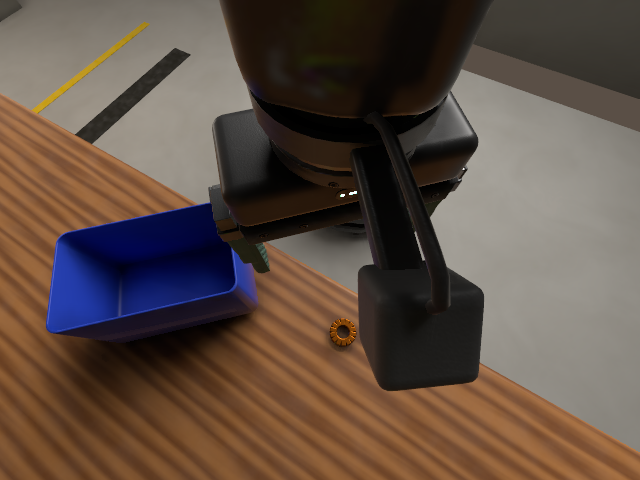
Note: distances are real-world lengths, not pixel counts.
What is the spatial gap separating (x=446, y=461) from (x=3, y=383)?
2.068 feet

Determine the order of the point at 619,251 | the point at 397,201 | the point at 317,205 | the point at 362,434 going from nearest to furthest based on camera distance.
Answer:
the point at 397,201 → the point at 317,205 → the point at 362,434 → the point at 619,251

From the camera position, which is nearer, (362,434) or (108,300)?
(362,434)

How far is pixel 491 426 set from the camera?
1.344 feet

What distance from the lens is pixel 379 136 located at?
8.9cm

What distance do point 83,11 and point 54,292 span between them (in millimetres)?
2731

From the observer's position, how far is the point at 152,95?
5.802 feet

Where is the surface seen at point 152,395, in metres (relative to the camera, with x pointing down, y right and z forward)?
(0.221, -0.238, 0.431)

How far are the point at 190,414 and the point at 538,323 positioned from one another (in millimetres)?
1332

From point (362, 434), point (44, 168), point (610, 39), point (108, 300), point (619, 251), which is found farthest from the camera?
point (610, 39)

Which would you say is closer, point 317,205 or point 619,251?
point 317,205

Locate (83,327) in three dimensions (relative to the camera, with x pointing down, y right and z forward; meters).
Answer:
(0.099, -0.269, 0.345)

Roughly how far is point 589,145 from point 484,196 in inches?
26.56

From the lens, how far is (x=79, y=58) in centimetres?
190.8

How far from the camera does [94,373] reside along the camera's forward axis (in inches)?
17.49

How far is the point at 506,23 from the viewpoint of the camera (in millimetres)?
1729

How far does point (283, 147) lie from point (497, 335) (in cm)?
138.0

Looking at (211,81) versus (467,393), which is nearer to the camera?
(467,393)

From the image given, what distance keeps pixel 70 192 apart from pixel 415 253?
70.3 centimetres

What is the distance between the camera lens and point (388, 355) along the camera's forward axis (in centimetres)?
6.5

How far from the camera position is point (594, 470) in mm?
389

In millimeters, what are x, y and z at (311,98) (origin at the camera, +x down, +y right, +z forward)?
(-37, -2, 80)

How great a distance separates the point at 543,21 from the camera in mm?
1639
